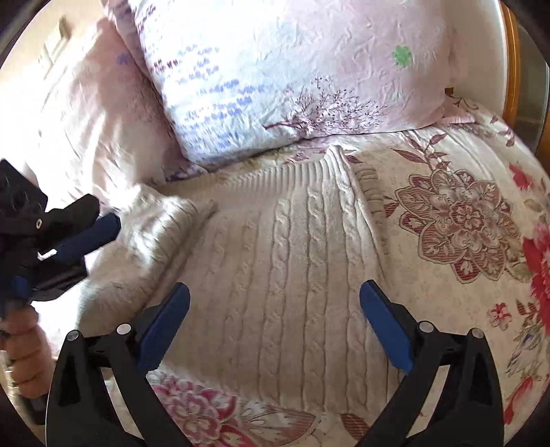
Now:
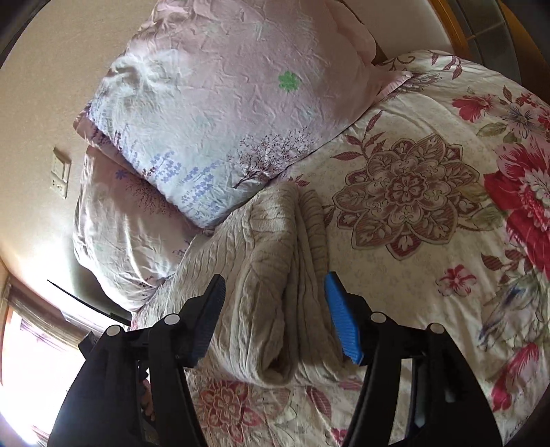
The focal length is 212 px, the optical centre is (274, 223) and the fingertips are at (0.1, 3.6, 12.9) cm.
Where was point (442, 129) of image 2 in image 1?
[499, 181]
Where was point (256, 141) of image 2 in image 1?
[331, 88]
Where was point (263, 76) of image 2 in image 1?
[385, 34]
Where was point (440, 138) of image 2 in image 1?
[497, 188]
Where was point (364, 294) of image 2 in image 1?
[430, 310]
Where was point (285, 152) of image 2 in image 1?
[346, 118]
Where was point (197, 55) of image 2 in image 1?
out of view
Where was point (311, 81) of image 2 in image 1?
[418, 71]
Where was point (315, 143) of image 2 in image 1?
[378, 126]
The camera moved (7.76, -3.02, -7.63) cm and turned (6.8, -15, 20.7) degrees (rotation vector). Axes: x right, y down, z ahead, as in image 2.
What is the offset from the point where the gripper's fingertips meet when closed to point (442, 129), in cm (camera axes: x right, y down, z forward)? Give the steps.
Match in image 1: (499, 181)
Lens distortion: too large to triangulate
Estimated depth ≈ 15.0 cm
Right of the camera ≈ 17.2 cm
Down from the camera ≈ -9.7 cm
From the fingertips = (right, down, depth) - fingertips = (17.2, -9.7, 15.0) - (0.1, 3.6, 12.9) = (17.1, -13.3, 2.1) cm
Between the fingers? no
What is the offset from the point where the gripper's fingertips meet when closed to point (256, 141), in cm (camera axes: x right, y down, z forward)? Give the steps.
Match in image 1: (331, 88)
Lens distortion: large, but it has little effect on this depth
Without the rotation = (331, 88) rotated by (-6.8, 15, -20.7) degrees = (338, 91)
Disparity in x = 338 - 256 = 82 px
Pixels from centre = 338 - 274 = 64 px
Depth = (focal length * move right - pixels from centre * move ahead) / disparity = (212 * 7.76 - 64 * (-7.63)) / 82 = (1645.12 - (-488.32)) / 82 = 2133.44 / 82 = 26.0 cm
Right of the camera ≈ -2.4 cm
Down from the camera ≈ -10.6 cm
From the fingertips = (right, down, depth) - fingertips = (-2.4, -10.6, 26.0) - (0.1, 3.6, 12.9) = (-2.5, -14.2, 13.1) cm
Between the fingers? no
